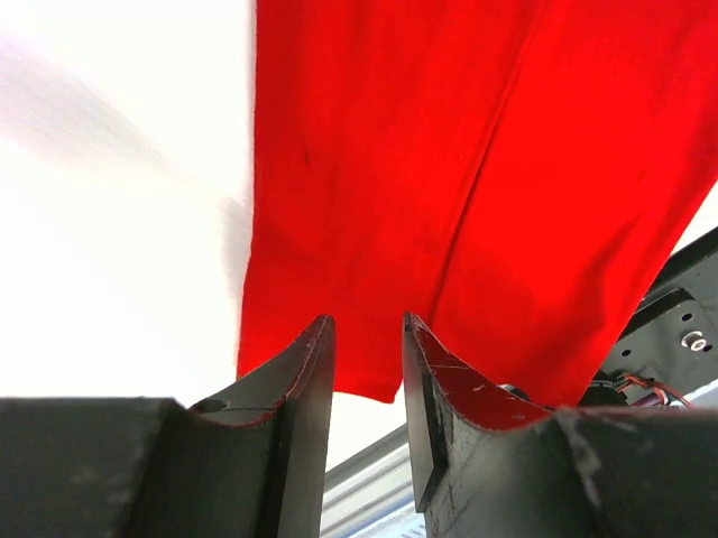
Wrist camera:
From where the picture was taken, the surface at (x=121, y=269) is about 213 millimetres away.
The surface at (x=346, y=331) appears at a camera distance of 247 millimetres.
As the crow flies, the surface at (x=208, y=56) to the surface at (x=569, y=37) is 141 millimetres.
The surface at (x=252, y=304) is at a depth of 233 millimetres.
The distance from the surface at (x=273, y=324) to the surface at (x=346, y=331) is 41 millimetres.
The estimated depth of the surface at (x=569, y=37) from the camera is 172 millimetres.
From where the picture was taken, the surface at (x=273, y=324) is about 242 millimetres away.
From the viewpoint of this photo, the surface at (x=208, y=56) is 163 millimetres away.
